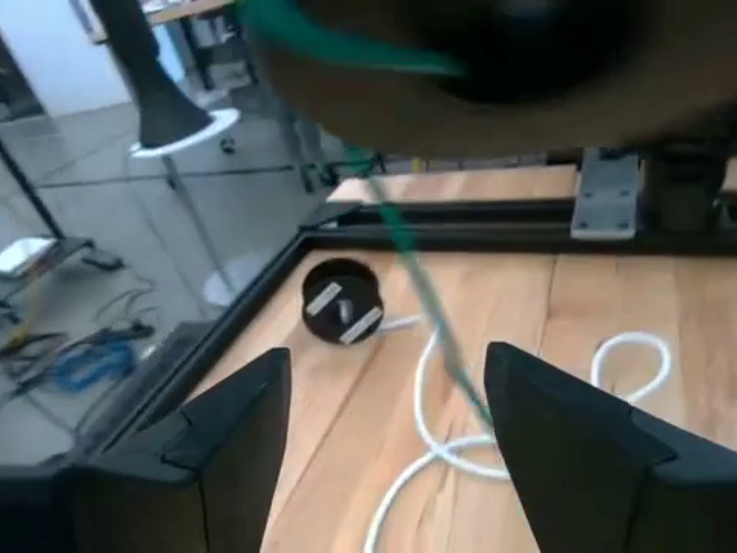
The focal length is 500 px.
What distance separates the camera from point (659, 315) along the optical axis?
37.0cm

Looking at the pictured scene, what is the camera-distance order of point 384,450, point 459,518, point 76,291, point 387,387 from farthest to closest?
point 76,291
point 387,387
point 384,450
point 459,518

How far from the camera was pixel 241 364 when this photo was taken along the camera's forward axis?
43.8 centimetres

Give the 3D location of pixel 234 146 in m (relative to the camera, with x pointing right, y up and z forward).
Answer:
(-0.991, 0.955, 3.636)

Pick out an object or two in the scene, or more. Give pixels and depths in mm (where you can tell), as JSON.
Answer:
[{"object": "small black labelled disc", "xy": [343, 301], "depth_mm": 403}, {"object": "white cord", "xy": [439, 450]}]

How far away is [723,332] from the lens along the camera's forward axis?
0.344 meters

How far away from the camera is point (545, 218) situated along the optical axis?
490 millimetres

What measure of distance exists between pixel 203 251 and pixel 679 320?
2238 millimetres

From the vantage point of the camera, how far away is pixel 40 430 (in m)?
1.579

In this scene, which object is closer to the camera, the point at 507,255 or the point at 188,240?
the point at 507,255

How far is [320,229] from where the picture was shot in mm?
571

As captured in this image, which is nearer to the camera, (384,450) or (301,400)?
(384,450)

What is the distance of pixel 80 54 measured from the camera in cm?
456.2

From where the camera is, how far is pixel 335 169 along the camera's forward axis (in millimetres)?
2651

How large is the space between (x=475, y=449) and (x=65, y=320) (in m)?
2.308

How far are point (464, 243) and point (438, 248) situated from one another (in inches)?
1.09

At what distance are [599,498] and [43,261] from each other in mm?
2785

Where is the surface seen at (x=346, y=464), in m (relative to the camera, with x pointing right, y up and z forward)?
(-0.015, -0.125, 0.328)
